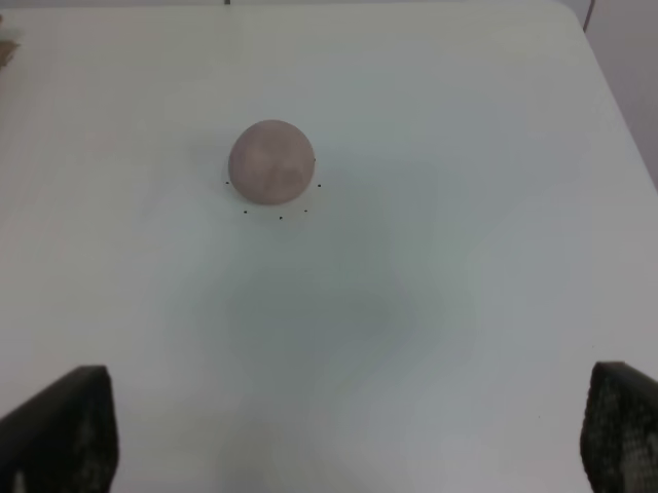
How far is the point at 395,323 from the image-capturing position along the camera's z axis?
0.427m

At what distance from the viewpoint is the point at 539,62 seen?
619 mm

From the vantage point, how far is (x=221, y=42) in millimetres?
659

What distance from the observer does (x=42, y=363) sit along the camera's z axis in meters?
0.415

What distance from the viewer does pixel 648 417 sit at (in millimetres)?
99

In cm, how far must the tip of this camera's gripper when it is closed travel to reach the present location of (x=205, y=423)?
28.7

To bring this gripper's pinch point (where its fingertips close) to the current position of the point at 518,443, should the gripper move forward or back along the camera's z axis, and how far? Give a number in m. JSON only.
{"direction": "forward", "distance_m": 0.252}

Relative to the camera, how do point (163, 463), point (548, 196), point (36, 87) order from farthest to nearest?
1. point (36, 87)
2. point (548, 196)
3. point (163, 463)

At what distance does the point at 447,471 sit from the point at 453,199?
22.2cm

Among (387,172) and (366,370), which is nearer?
(366,370)

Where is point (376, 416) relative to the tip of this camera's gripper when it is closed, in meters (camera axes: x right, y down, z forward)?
(0.026, 0.072, 0.265)

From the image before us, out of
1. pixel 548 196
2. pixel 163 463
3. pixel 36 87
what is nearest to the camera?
pixel 163 463

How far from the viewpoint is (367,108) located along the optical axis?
22.87 inches

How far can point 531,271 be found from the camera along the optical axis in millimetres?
452

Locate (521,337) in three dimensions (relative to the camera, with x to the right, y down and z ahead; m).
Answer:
(0.131, 0.058, 0.418)

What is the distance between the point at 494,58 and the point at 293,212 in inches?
11.17

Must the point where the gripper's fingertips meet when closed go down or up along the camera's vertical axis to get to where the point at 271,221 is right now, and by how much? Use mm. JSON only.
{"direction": "up", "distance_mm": 54}

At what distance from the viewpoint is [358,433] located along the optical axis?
1.238 ft

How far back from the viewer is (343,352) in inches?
16.28

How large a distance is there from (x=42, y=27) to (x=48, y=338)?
420 mm

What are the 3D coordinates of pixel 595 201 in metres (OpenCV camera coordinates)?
(0.213, -0.039, 0.495)

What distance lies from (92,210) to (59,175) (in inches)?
2.25

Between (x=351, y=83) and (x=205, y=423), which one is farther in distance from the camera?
(x=351, y=83)

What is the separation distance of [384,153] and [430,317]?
0.173 m

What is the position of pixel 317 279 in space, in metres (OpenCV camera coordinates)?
(-0.007, 0.022, 0.453)

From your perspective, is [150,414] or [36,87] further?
[36,87]

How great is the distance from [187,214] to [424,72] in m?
0.279
